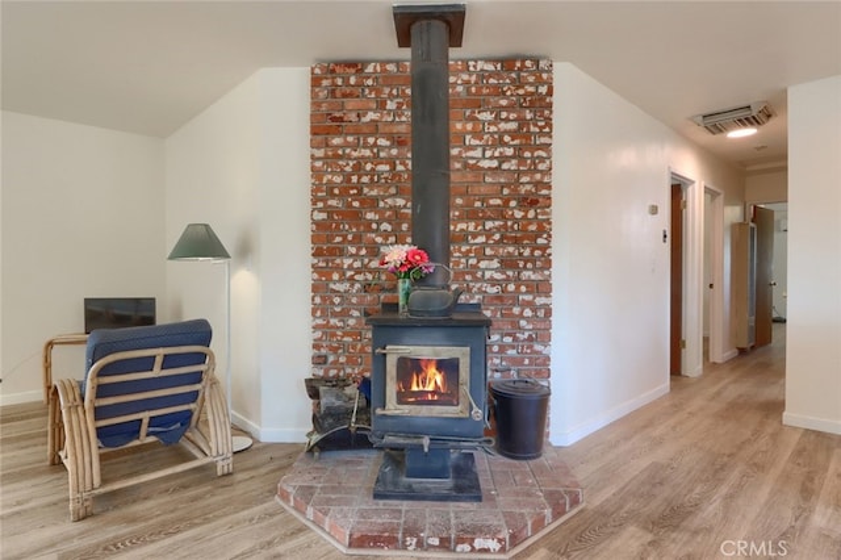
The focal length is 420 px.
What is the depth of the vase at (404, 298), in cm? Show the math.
Edge pixels: (404, 278), (404, 314)
True span ≈ 18.2 cm
Apparent span = 314 − 278 = 36 px
Depth = focal length × true span / apparent span = 420 × 18.2 / 36 = 212.3 cm
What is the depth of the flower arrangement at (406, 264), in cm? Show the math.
Edge pixels: (378, 261), (433, 266)
True span ≈ 26.5 cm
Apparent span = √((433 − 378)² + (266 − 261)²) = 55 px
Depth = focal length × true span / apparent span = 420 × 26.5 / 55 = 202.4 cm
